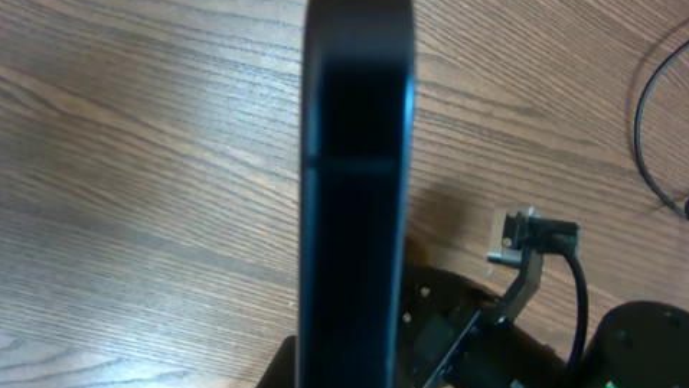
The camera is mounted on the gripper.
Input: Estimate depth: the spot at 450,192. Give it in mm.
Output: The depth is 382 mm.
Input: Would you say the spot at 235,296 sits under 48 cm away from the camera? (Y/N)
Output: Y
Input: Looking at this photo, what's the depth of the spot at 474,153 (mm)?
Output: 381 mm, roughly.
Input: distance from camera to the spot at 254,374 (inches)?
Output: The camera is 14.0 in from the spot at 254,374.
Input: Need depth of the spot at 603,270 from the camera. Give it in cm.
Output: The camera is 46.5 cm from the spot at 603,270.
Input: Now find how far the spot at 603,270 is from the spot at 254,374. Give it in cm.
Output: Approximately 34.5 cm.
